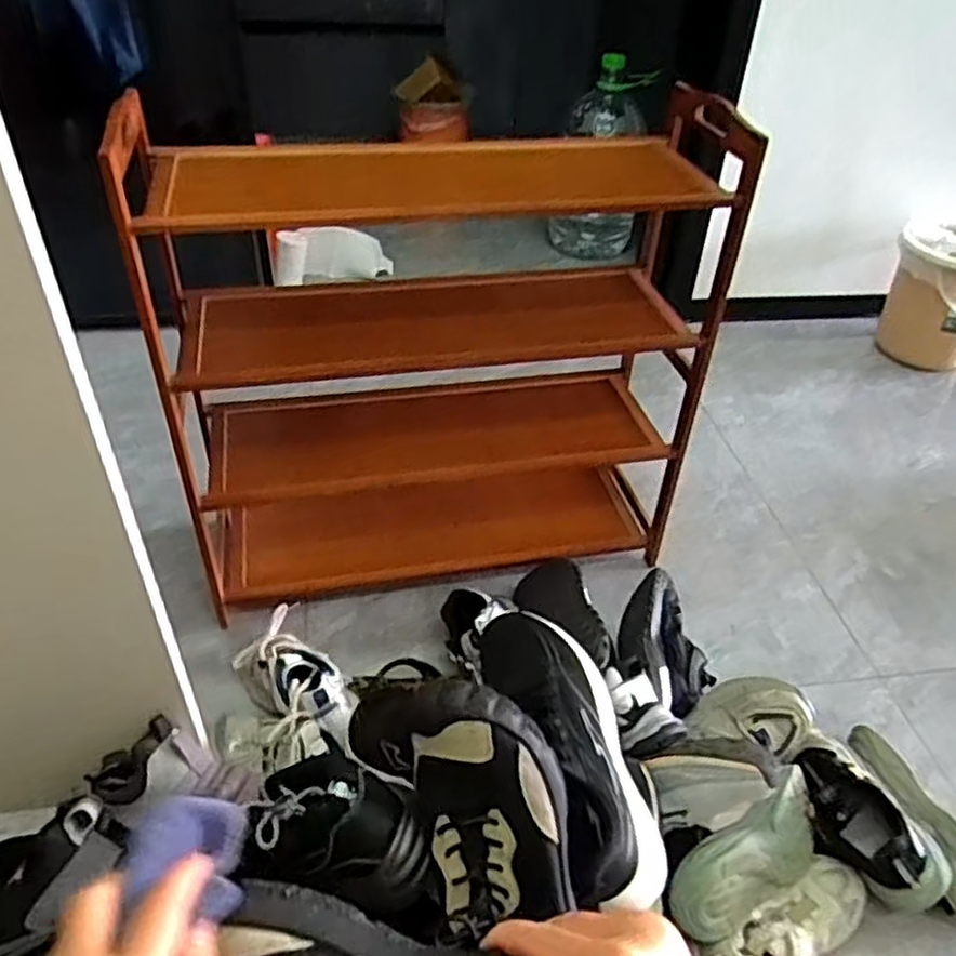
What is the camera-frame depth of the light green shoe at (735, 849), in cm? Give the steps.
Edge pixels: (676, 924), (808, 808)
Real size parallel to the image plane: about 17.7 cm
Size in the image = sqrt((808 - 676)^2 + (924 - 808)^2) = 176 px
Focal length: about 780 px
Distance = focal length * real size / size in the image = 780 * 17.7 / 176 = 78.4 cm
